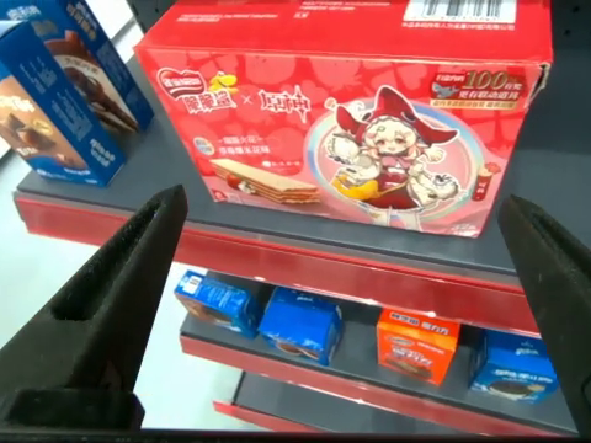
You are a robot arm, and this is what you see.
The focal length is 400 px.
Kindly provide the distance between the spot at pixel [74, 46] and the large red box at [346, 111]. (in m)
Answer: 0.276 m
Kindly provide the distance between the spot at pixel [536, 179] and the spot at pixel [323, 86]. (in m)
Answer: 0.211 m
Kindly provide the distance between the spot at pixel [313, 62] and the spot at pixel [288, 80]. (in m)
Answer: 0.020 m
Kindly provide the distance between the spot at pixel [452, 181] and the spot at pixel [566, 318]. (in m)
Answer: 0.178 m
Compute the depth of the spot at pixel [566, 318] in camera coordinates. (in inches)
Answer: 3.5 in
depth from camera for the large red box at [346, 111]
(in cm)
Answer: 23.2 cm
